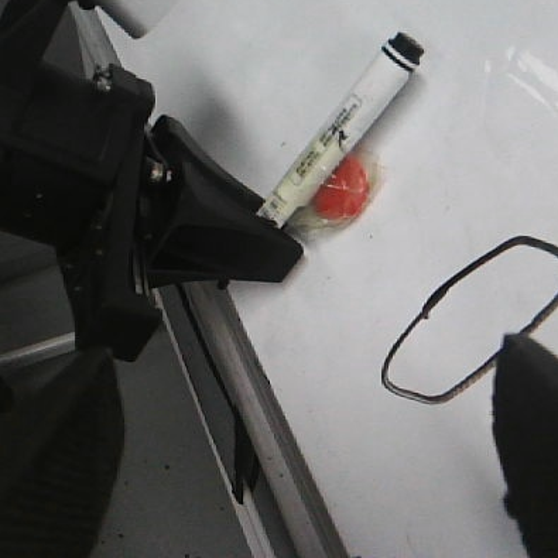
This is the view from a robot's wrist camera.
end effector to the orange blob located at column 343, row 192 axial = 17 centimetres
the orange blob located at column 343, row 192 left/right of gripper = right
